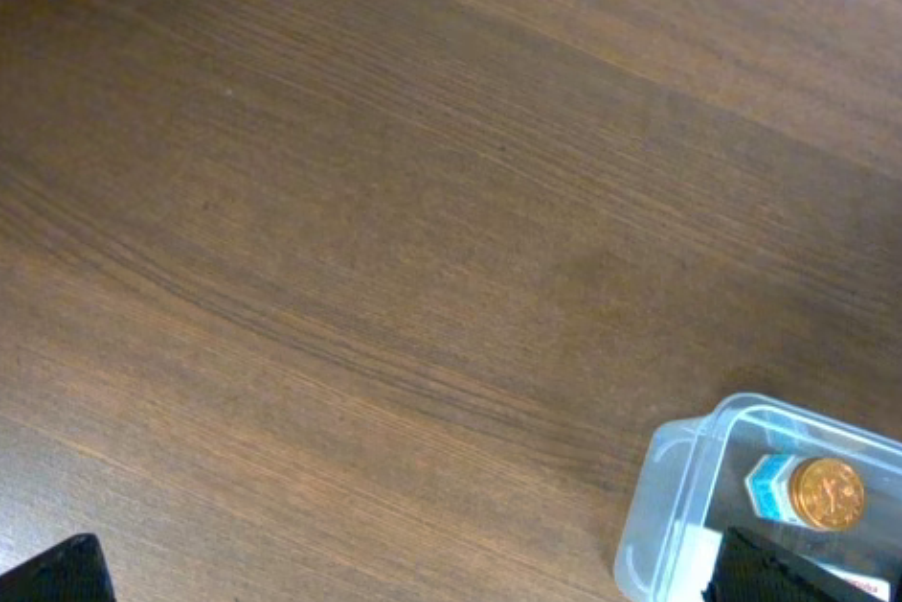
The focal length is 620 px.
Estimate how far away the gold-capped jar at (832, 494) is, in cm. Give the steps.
Physical size: about 4.2 cm
Opposite edges: (788, 494), (864, 494)
Size in the image = 864 - 788 = 76 px
Depth = focal length * physical size / size in the image = 620 * 4.2 / 76 = 34.3 cm
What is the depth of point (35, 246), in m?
0.397
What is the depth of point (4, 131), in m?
0.407
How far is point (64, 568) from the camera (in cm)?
8.3
